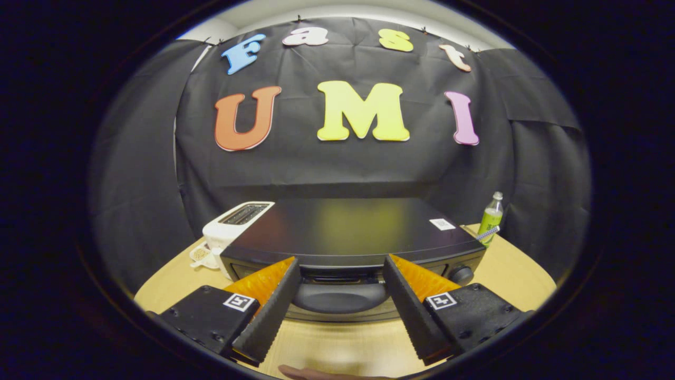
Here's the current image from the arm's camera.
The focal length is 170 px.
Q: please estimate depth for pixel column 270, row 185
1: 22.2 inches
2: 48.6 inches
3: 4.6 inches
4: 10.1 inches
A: 1
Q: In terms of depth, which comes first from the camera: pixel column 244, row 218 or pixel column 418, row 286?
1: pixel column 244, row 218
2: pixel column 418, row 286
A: 2
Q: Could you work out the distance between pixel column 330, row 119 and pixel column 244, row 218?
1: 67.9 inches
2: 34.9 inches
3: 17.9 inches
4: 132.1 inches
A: 3
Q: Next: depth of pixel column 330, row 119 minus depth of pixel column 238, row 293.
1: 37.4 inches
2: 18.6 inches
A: 2
